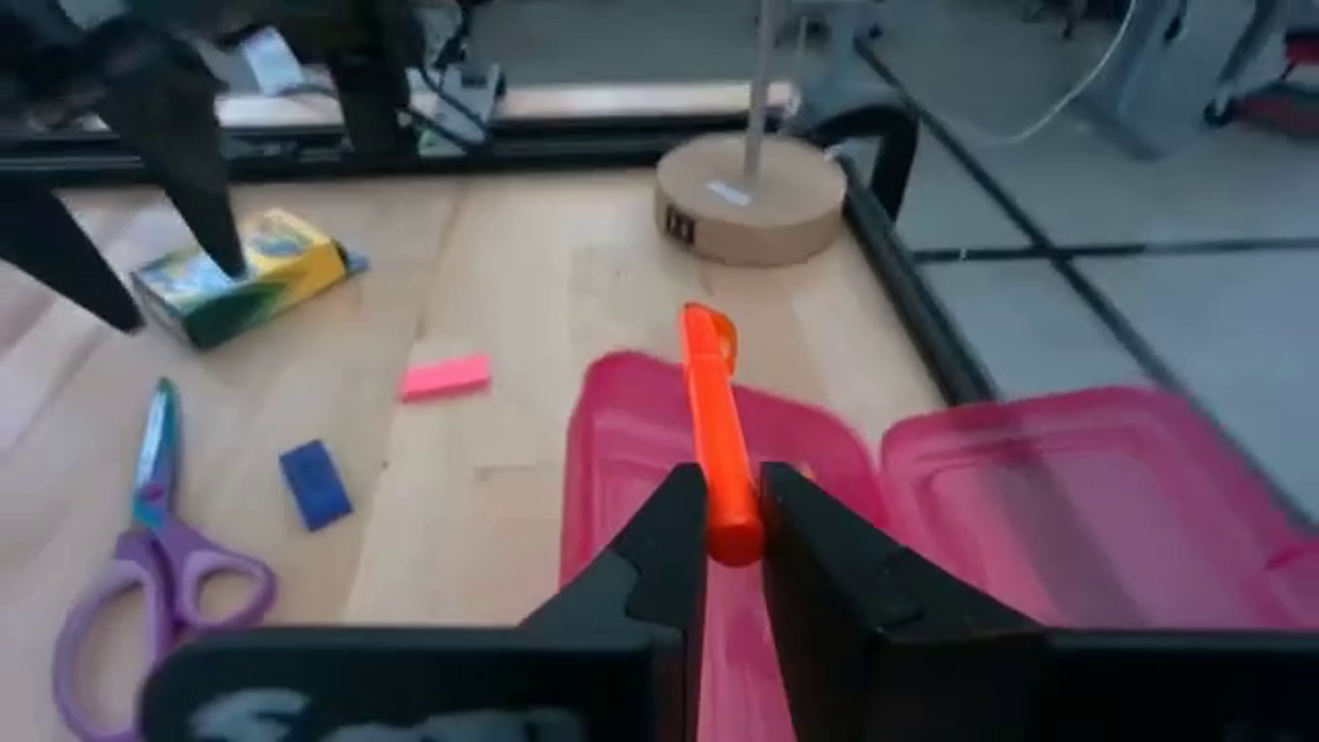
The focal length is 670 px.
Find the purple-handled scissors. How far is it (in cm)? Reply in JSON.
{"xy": [167, 559], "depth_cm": 28.4}
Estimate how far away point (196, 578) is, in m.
0.279
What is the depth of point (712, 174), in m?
0.486
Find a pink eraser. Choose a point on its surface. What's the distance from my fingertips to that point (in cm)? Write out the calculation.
Where the fingertips would meet: pixel (726, 490), depth ~ 10.9 cm
Pink eraser: pixel (450, 378), depth ~ 36.9 cm
Forward = object depth - fingertip depth = 36.9 - 10.9 = 26.0 cm
Right of the fingertips ~ -12.7 cm
Down from the fingertips ~ -1.8 cm
Distance = sqrt(forward**2 + right**2 + down**2) = sqrt(26.0**2 + (-12.7)**2 + (-1.8)**2) = 29.0 cm
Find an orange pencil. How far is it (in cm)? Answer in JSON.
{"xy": [734, 532], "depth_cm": 9.5}
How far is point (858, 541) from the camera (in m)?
0.076
